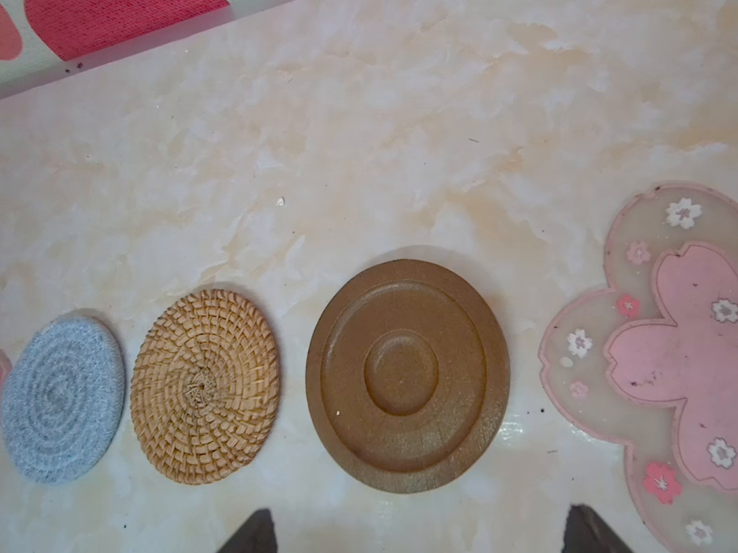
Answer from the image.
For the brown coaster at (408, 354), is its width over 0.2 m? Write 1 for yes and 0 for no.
0

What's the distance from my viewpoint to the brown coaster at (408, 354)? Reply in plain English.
Along the camera's viewing axis, the brown coaster at (408, 354) is 0.215 m out.

